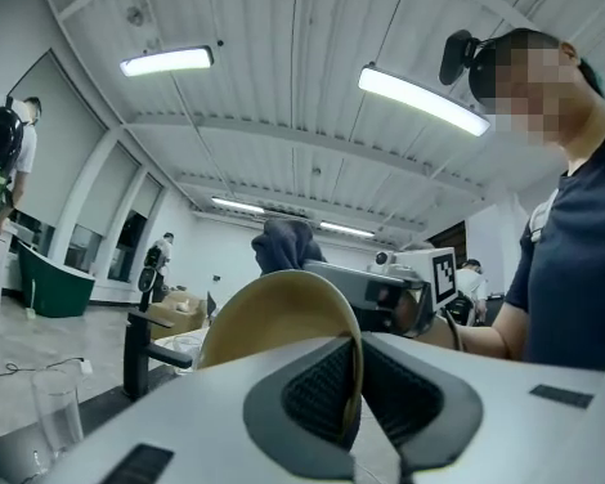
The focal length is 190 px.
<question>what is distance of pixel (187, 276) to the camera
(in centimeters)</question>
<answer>463.4 cm.</answer>
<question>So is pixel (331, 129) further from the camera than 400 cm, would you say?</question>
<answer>No.</answer>
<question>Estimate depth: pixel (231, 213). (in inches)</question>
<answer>193.1 in.</answer>
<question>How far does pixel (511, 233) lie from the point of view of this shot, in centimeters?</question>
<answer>148.1 cm.</answer>
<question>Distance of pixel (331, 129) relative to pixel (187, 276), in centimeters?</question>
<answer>458.0 cm.</answer>
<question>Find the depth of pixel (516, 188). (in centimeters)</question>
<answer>158.9 cm.</answer>
